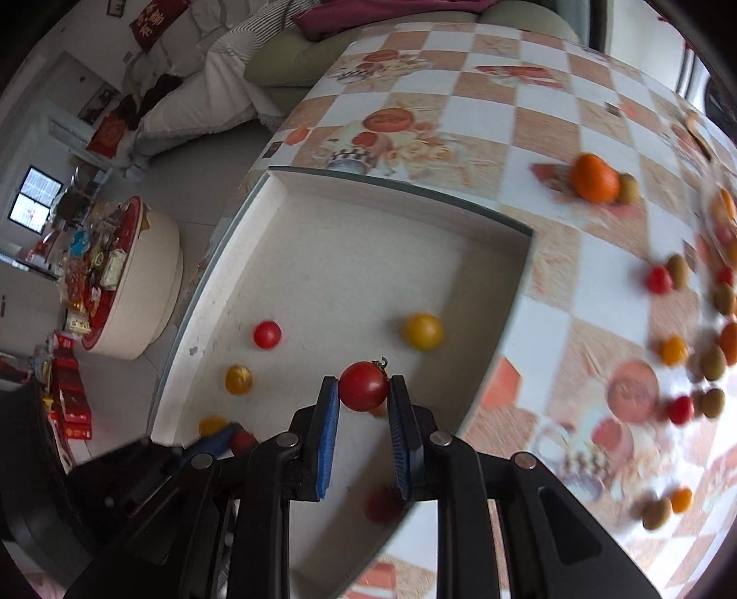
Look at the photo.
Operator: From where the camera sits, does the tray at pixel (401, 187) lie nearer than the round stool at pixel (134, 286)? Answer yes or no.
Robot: Yes
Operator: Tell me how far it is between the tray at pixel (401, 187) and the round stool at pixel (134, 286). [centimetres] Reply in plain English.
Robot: From the tray at pixel (401, 187) to the round stool at pixel (134, 286) it is 112.9 cm.
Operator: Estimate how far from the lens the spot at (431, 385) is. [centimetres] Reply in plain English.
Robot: The camera sees the spot at (431, 385) at a depth of 15.6 cm.
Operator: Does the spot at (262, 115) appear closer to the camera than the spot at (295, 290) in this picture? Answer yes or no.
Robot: No
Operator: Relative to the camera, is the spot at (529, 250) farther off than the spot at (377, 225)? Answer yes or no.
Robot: No
